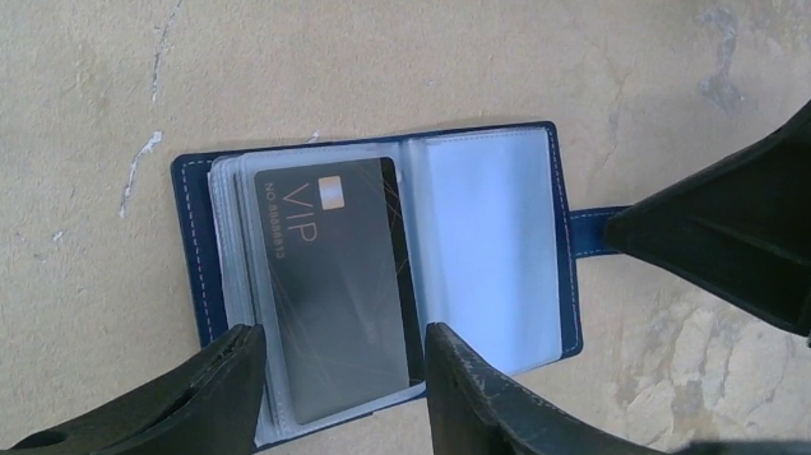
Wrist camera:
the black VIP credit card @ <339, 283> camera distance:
19cm
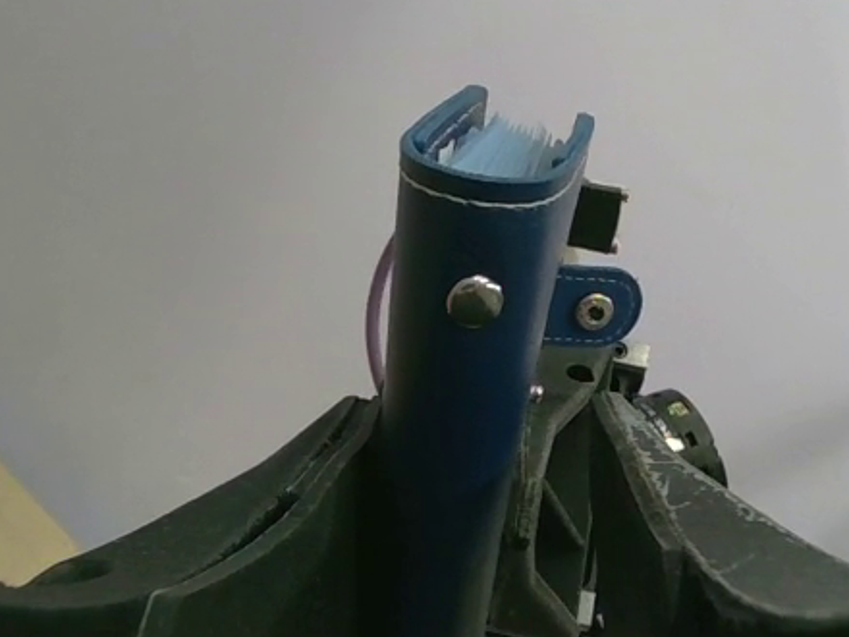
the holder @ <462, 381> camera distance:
11cm
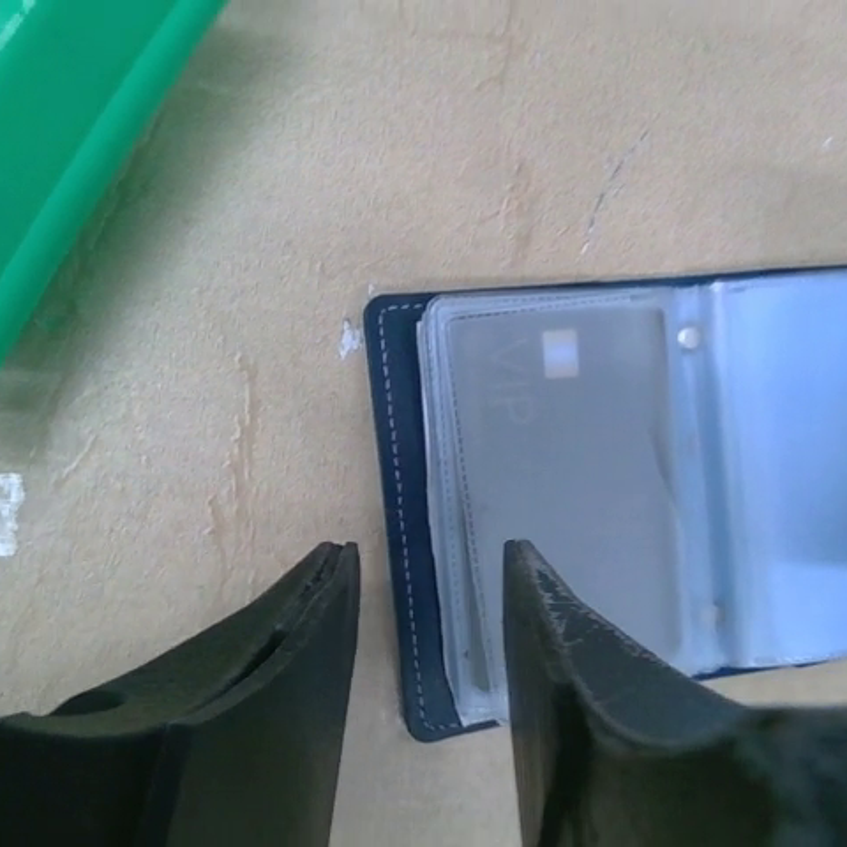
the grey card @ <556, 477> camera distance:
18cm
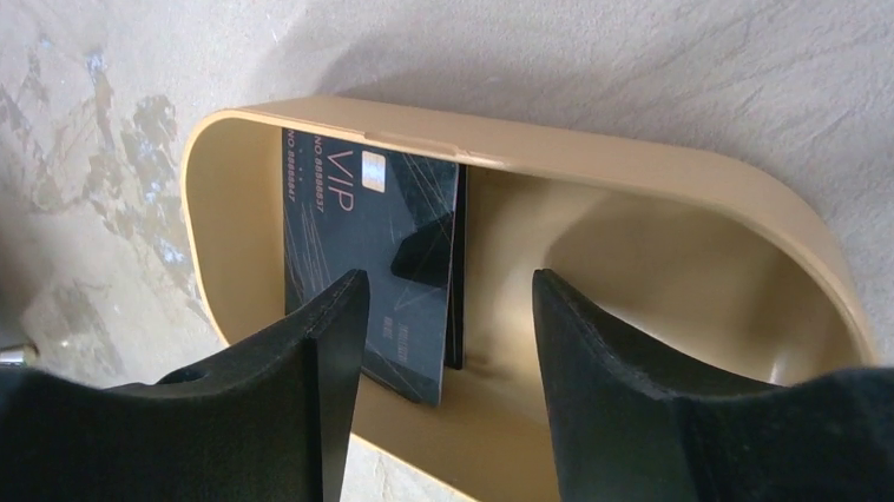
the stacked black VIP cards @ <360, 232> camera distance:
16cm
